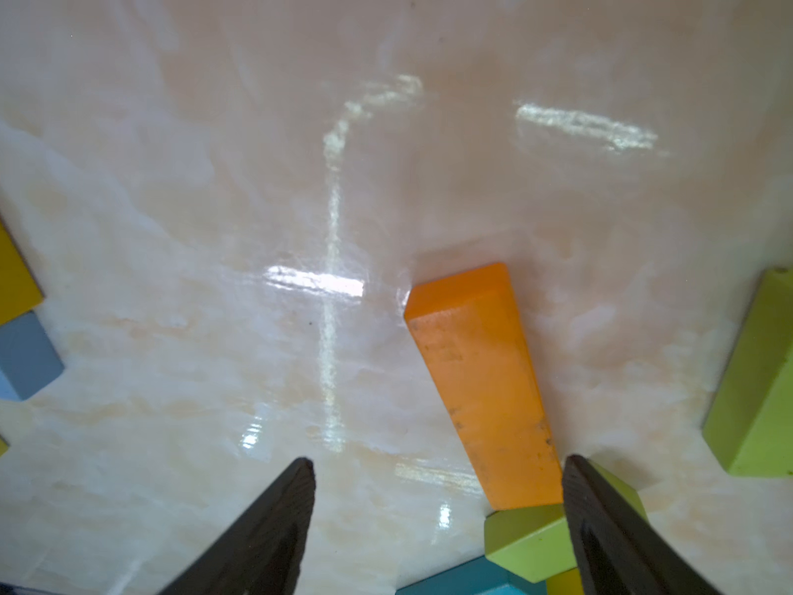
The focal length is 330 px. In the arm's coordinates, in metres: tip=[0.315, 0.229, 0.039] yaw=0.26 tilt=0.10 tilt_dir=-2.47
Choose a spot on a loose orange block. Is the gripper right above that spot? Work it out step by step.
Loose orange block: at (482, 382)
Where the gripper would land: (441, 395)
Error right in the picture ≈ 0.013 m
Error up in the picture ≈ 0.023 m
Picture right, in the arm's axes = (cos(yaw), sin(yaw)) = (cos(0.26), sin(0.26)) = (0.966, 0.257)
Picture up, in the arm's axes = (-sin(yaw), cos(yaw)) = (-0.257, 0.966)
Move = error right × picture right + error up × picture up = 0.013 × (0.966, 0.257) + 0.023 × (-0.257, 0.966) = (0.007, 0.026) m
Target = tip + move = (0.315, 0.229) + (0.007, 0.026) = (0.322, 0.255) m
Distance to move = √(0.007² + 0.026²) = 0.027 m
Lined up (within 0.02 m)? 0.027 ≥ 0.02, so no
